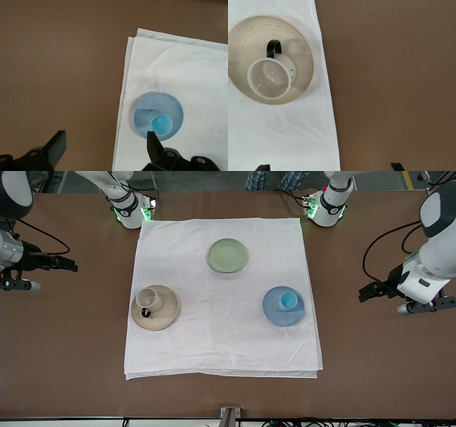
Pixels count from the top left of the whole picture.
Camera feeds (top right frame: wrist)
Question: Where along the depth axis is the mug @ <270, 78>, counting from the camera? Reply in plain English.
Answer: From the lens, the mug @ <270, 78> is about 53.6 centimetres away.

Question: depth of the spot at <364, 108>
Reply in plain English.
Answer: The spot at <364, 108> appears at a camera distance of 55.9 centimetres.

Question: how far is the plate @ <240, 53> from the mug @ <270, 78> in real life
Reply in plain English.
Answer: The direct distance between the mug @ <270, 78> and the plate @ <240, 53> works out to 9.4 centimetres.

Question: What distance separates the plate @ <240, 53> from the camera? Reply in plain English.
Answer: From the lens, the plate @ <240, 53> is about 51.4 centimetres away.

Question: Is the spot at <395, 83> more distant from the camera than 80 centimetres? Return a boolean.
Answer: False

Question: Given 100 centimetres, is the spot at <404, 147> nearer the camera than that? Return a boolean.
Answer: True

